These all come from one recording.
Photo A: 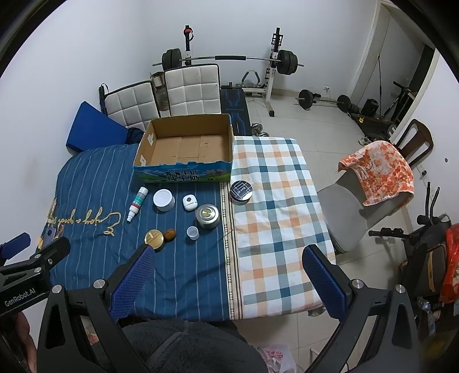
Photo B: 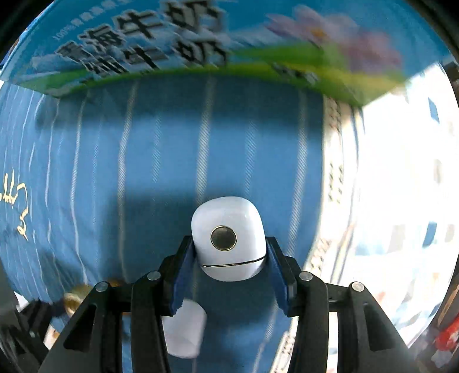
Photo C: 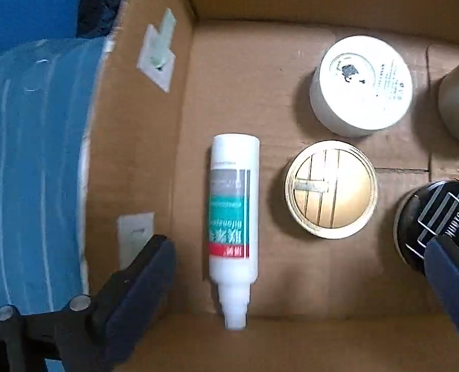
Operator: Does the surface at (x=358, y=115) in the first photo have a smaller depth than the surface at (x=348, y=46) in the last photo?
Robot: No.
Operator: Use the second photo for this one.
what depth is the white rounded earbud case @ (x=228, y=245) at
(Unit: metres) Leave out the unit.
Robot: 0.092
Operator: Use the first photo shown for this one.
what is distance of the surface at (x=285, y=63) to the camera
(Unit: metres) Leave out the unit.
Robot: 1.418
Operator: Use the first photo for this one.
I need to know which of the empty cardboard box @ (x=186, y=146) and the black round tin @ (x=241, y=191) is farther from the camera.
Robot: empty cardboard box
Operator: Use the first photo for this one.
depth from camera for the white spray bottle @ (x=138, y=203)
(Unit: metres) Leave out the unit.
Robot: 0.533
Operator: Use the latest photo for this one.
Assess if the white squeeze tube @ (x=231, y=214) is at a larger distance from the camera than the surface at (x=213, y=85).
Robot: No.
